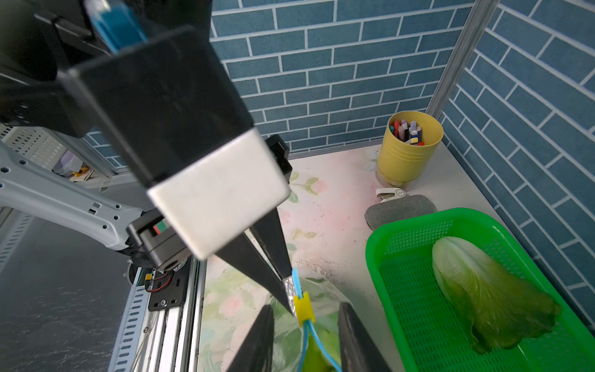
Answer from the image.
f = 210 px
To line the gripper up with the green basket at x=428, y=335, it should move 0.23 m right and 0.30 m down.
The estimated depth of the green basket from the camera is 0.38 m.
